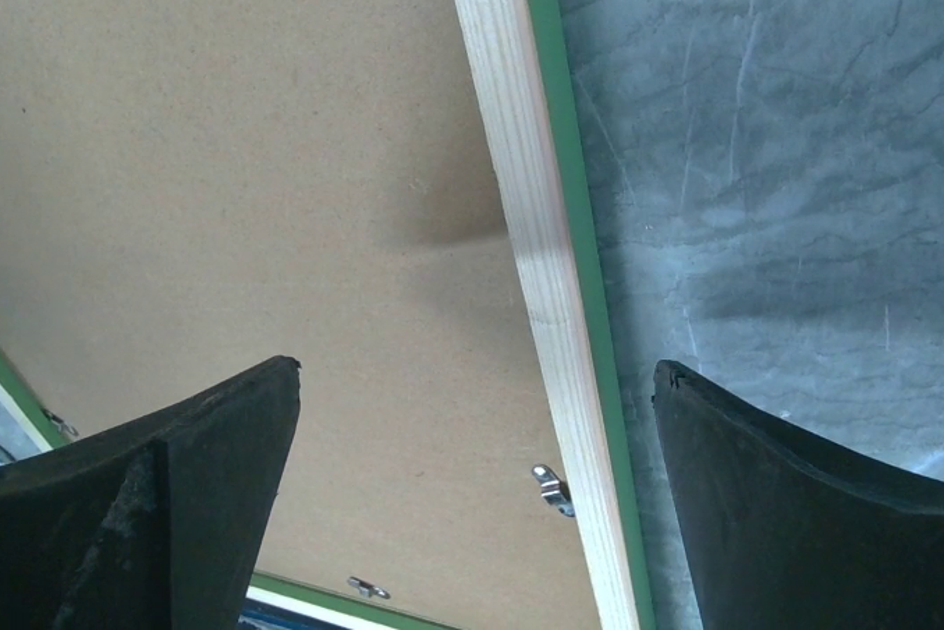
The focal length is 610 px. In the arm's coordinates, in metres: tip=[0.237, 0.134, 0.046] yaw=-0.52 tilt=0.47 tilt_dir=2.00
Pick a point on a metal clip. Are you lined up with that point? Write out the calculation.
Metal clip: at (553, 487)
Going straight down, the gripper lands at: (520, 299)
Error right in the image ≈ 0.014 m
Error up in the image ≈ -0.075 m
Image right, in the arm's axes = (cos(yaw), sin(yaw)) = (cos(-0.52), sin(-0.52)) = (0.868, -0.497)
Image up, in the arm's axes = (-sin(yaw), cos(yaw)) = (0.497, 0.868)
Move = error right × image right + error up × image up = 0.014 × (0.868, -0.497) + (-0.075) × (0.497, 0.868) = (-0.025, -0.072) m
New position = tip + move = (0.237, 0.134) + (-0.025, -0.072) = (0.212, 0.062) m
Distance to move = √((-0.025)² + (-0.072)²) = 0.076 m
Lined up (within 0.02 m)? 0.076 ≥ 0.02, so no
